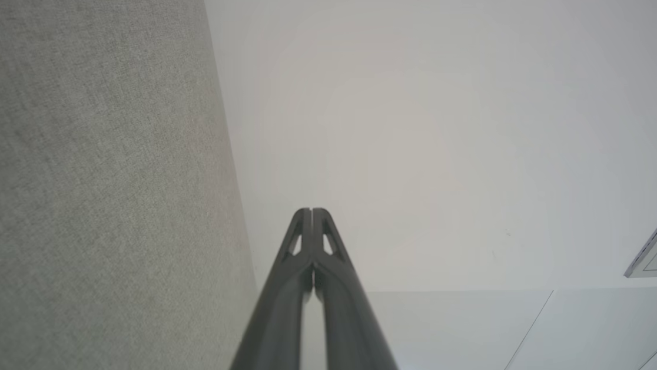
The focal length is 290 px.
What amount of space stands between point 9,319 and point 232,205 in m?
0.29

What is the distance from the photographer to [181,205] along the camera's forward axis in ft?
0.87

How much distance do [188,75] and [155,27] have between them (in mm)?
61

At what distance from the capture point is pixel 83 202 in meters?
0.16

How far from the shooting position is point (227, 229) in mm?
386

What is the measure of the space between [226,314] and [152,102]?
0.922 feet

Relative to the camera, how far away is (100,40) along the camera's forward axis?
164 mm

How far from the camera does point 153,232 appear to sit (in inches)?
8.82

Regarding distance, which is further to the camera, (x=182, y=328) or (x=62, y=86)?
(x=182, y=328)

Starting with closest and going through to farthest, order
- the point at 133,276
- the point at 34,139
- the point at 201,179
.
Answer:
the point at 34,139 < the point at 133,276 < the point at 201,179

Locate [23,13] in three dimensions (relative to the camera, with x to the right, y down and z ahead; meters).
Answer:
(-0.143, -0.080, 0.117)

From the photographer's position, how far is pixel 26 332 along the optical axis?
130mm

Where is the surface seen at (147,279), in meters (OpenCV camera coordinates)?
(-0.139, 0.073, 0.218)

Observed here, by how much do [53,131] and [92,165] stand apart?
0.099 ft

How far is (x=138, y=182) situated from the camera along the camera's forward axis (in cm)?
20.4

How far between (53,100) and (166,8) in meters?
0.15

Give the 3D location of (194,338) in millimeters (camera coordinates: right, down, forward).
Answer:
(-136, 156, 293)

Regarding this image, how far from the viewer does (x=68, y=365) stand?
0.15 metres

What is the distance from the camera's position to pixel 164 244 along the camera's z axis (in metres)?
0.24

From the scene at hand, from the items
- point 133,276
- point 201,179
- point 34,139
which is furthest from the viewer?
point 201,179

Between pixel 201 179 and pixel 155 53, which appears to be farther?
pixel 201 179

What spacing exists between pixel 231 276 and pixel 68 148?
0.952 ft
